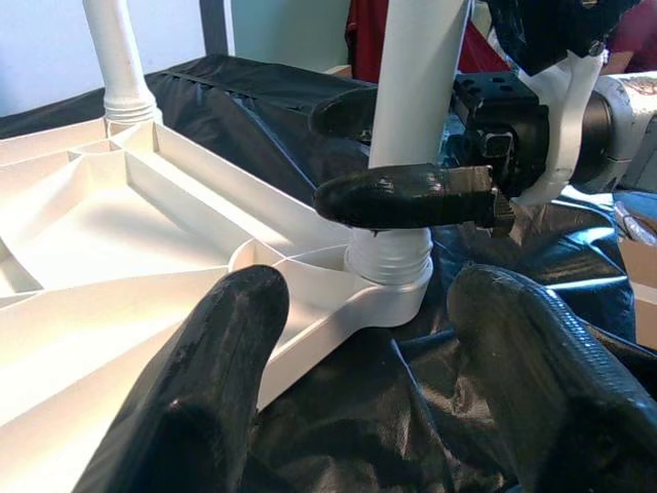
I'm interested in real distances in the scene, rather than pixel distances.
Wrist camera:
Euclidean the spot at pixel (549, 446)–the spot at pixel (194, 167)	339 millimeters
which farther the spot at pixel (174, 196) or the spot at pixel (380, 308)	the spot at pixel (174, 196)
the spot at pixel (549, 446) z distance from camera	65 millimeters
